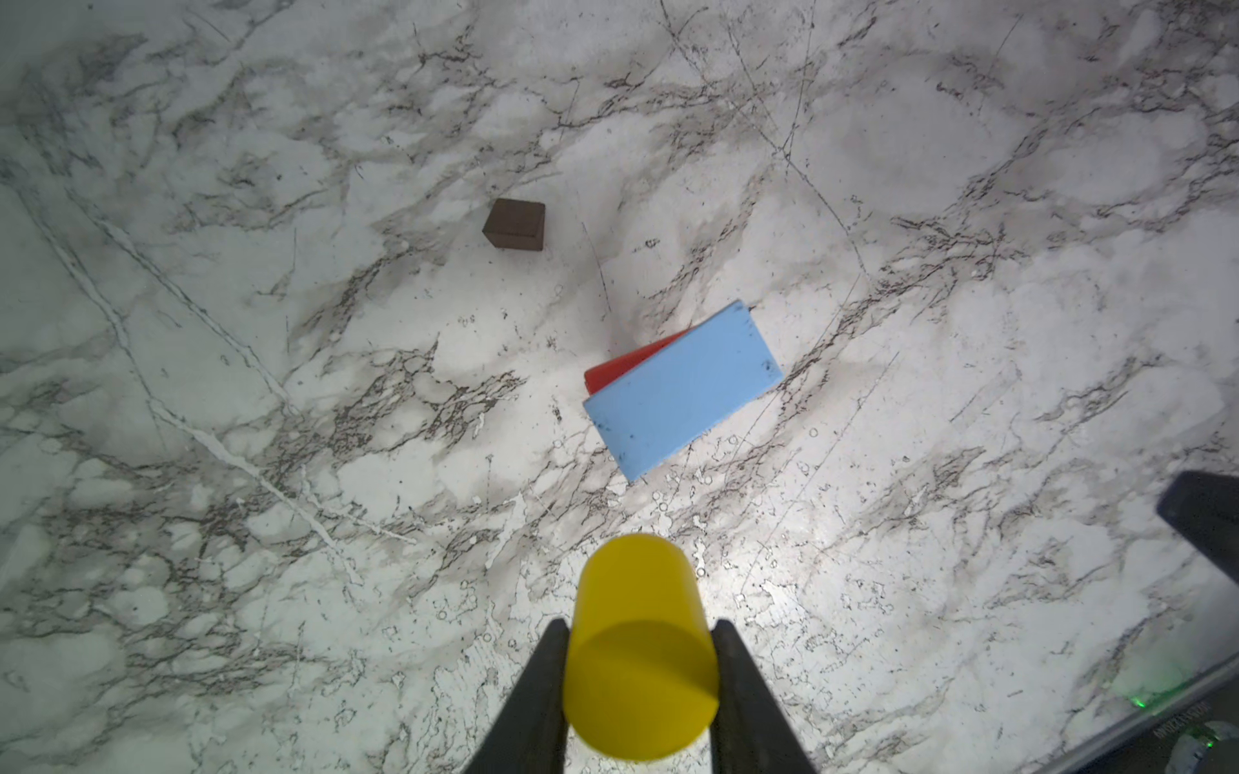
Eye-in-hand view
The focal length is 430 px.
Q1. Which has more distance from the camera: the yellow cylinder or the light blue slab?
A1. light blue slab

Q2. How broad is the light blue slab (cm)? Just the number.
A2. 2.8

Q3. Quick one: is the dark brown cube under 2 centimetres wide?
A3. no

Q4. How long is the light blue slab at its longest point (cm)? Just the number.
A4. 5.9

